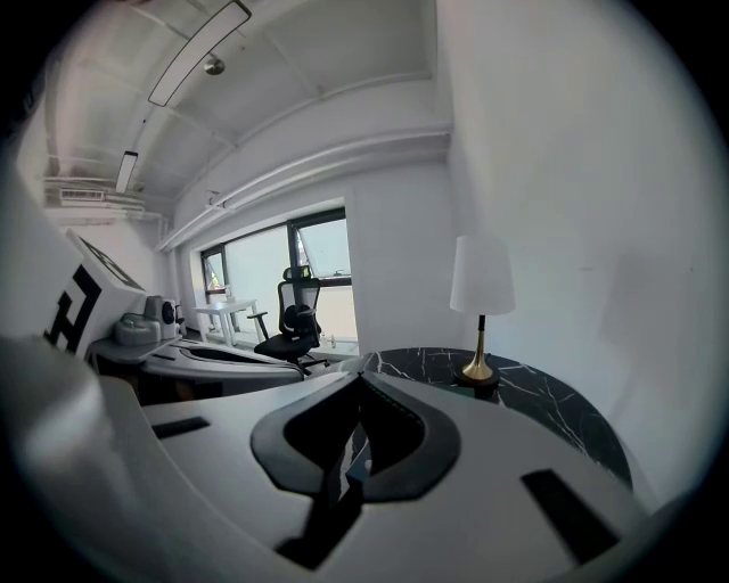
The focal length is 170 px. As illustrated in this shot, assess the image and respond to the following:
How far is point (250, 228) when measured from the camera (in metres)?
2.25

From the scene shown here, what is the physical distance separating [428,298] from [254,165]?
2730mm

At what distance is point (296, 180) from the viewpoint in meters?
1.62

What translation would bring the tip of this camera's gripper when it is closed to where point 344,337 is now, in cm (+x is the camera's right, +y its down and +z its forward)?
(-28.7, 60.4, 220.3)

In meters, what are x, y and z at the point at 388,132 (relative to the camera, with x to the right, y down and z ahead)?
(0.176, -1.205, 1.042)

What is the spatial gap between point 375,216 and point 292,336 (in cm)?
147.7

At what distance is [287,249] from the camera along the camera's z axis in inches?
92.02

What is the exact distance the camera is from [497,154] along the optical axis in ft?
1.74

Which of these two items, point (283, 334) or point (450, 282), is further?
point (283, 334)

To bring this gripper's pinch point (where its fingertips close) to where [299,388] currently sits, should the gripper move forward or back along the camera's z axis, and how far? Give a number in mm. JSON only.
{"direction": "back", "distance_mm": 35}

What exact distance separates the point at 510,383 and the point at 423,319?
4.138 feet

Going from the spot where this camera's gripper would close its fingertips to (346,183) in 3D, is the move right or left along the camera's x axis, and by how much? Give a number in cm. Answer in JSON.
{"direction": "left", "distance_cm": 19.6}

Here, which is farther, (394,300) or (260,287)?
(260,287)

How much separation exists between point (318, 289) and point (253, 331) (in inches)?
79.42

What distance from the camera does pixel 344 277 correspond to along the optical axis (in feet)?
7.25

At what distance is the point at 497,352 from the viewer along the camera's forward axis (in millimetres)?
754

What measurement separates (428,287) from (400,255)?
1.319ft

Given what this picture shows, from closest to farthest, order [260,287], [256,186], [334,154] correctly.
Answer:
[334,154] < [256,186] < [260,287]

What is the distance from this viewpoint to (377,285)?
1.70 metres

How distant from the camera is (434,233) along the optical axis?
4.867 ft

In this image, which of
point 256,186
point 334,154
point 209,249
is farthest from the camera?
point 209,249

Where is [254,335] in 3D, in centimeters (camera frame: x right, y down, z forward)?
(-202.7, 82.9, 276.9)

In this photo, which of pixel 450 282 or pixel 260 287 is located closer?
pixel 450 282

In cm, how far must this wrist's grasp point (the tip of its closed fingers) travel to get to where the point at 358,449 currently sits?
29.2

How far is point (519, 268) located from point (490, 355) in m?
0.37

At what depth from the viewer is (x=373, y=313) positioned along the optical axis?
174.4 cm

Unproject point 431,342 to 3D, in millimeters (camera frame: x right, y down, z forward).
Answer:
(642, 516, 1600)
